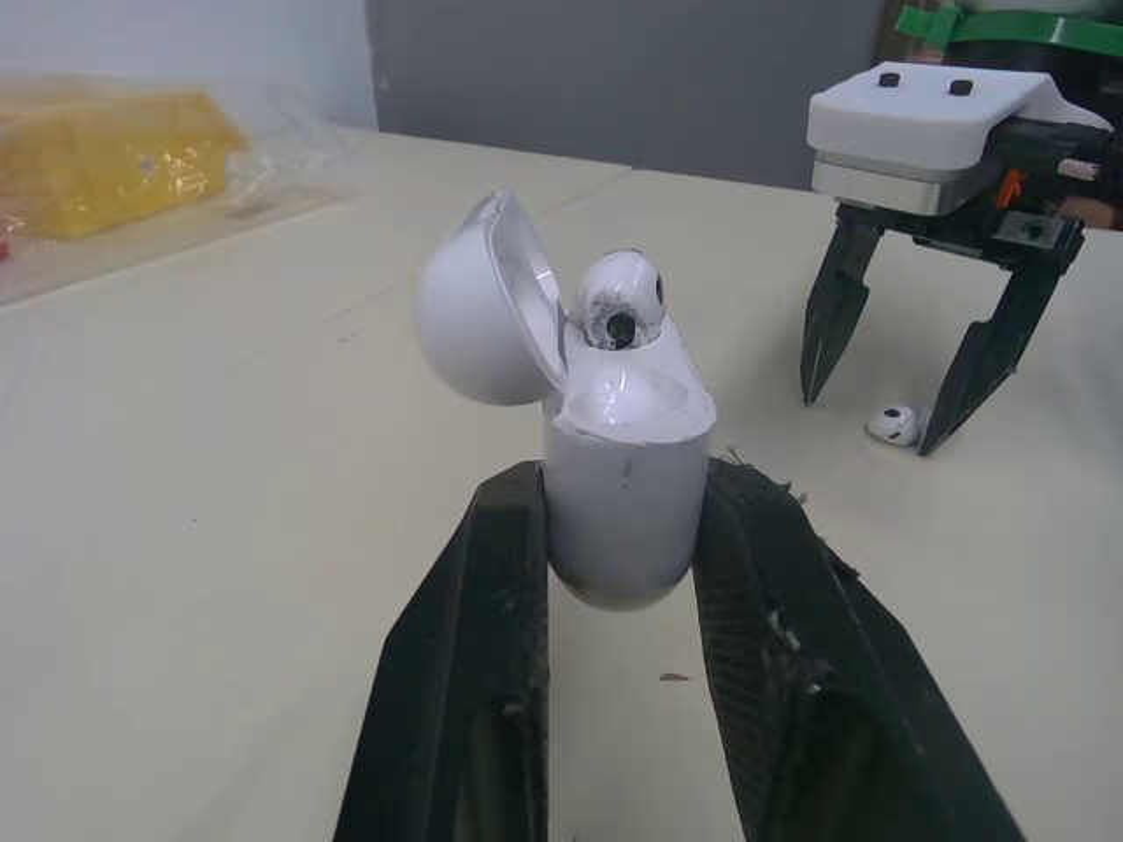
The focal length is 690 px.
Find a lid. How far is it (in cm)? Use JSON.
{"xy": [488, 316], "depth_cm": 7.5}
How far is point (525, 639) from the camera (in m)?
0.063
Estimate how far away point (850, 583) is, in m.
0.068
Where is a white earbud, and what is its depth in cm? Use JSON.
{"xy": [895, 425], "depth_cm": 25.1}
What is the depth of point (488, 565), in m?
0.070
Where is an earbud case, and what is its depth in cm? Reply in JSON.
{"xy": [629, 416], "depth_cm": 7.6}
